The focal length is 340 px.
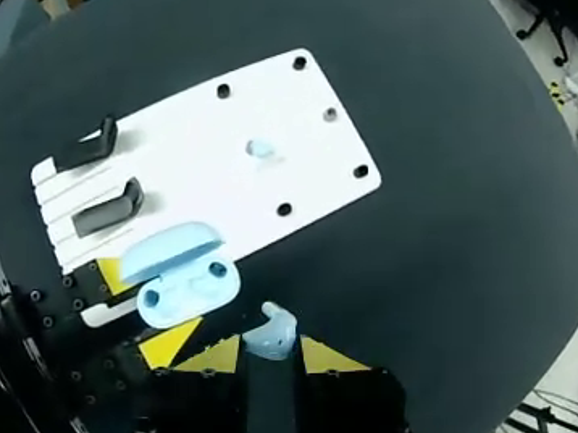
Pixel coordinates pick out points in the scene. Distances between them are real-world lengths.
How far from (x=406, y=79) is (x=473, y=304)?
26.0 centimetres

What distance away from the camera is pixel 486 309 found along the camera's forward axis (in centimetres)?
33.2

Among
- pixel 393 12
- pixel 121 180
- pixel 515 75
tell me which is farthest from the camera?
pixel 515 75

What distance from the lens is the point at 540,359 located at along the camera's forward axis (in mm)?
345

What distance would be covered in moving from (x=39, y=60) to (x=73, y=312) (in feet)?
1.007

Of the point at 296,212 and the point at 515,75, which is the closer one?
the point at 296,212

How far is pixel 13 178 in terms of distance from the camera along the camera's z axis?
253mm

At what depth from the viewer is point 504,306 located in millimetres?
338

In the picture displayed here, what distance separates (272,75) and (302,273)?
18.7 cm

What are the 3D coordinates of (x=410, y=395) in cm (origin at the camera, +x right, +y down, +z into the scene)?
(12.8, 18.5, 30.4)

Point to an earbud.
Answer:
(272, 330)

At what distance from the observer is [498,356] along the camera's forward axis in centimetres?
33.0

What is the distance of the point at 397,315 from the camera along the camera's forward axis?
309 mm

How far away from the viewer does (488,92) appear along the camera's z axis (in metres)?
0.370

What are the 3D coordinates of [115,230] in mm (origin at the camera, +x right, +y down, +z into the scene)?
(-147, 12, 262)

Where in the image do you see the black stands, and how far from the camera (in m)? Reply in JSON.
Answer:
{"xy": [108, 205], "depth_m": 0.240}

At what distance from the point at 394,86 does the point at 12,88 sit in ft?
1.393

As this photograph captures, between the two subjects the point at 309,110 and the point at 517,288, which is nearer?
the point at 309,110

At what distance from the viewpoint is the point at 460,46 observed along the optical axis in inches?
14.66
